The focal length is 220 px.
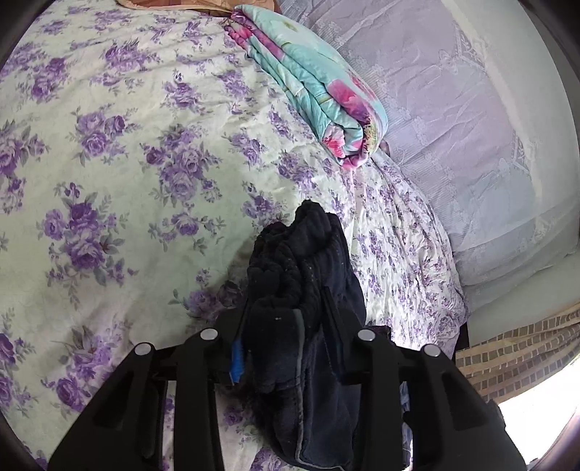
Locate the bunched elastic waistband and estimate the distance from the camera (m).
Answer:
[308, 254], 0.139 m

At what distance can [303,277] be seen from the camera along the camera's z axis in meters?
0.125

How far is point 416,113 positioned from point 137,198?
819 millimetres

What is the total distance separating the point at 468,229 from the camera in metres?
0.673

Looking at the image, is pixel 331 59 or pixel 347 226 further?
pixel 331 59

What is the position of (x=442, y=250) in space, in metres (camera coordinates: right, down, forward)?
(0.637, 0.050, 0.750)

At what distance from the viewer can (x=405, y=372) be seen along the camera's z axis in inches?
2.45

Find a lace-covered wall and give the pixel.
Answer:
(453,127)

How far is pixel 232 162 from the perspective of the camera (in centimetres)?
19.8

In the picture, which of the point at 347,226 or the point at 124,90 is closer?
the point at 124,90

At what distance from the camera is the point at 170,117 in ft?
0.505

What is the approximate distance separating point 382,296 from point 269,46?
537 mm

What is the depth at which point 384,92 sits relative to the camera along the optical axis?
22.92 inches

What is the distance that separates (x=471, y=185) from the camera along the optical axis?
0.606m

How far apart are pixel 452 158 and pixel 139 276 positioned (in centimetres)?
90.5

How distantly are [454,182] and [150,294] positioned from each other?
0.911 m

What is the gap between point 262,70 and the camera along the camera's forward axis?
325mm

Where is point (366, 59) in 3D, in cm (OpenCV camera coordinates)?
(26.6, -59.7, 53.2)

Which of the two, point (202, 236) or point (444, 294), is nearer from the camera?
point (202, 236)
